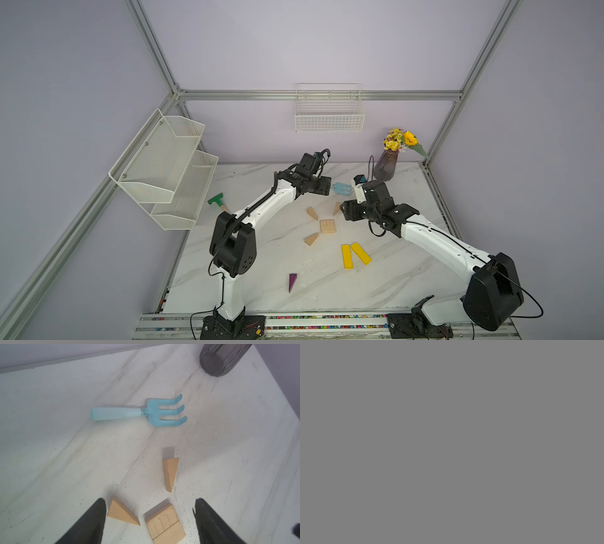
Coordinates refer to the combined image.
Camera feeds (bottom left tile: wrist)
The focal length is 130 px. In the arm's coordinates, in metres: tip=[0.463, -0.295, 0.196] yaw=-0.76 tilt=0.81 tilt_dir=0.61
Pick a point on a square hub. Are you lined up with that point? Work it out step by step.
Square hub: at (164, 524)
Spot straight below the gripper: (134, 488)
Offset right in the image ≈ 0.059 m
Offset up in the image ≈ -0.057 m
Image right, in the arm's axes = (cos(yaw), sin(yaw)) = (cos(-0.76), sin(-0.76)) = (0.725, -0.689)
Image up, in the arm's axes = (-sin(yaw), cos(yaw)) = (0.689, 0.725)
Move = offset right × image right + offset up × image up = 0.059 × (0.725, -0.689) + (-0.057) × (0.689, 0.725) = (0.004, -0.082) m
Target = tip + move = (0.463, -0.295) + (0.004, -0.082) = (0.467, -0.377) m
Length of the move = √(0.004² + (-0.082)²) = 0.082 m
Lined up (within 0.02 m)? 0.082 ≥ 0.02, so no
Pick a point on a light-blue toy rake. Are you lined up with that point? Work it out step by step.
Light-blue toy rake: at (140, 412)
Spot straight below the gripper: (134, 488)
Offset right in the image ≈ 0.004 m
Offset up in the image ≈ 0.146 m
Image right, in the arm's axes = (cos(yaw), sin(yaw)) = (cos(-0.76), sin(-0.76)) = (0.725, -0.689)
Image up, in the arm's axes = (-sin(yaw), cos(yaw)) = (0.689, 0.725)
Move = offset right × image right + offset up × image up = 0.004 × (0.725, -0.689) + 0.146 × (0.689, 0.725) = (0.103, 0.103) m
Target = tip + move = (0.463, -0.295) + (0.103, 0.103) = (0.566, -0.192) m
Length of the move = √(0.103² + 0.103²) = 0.146 m
Lined up (within 0.02 m)? 0.146 ≥ 0.02, so no
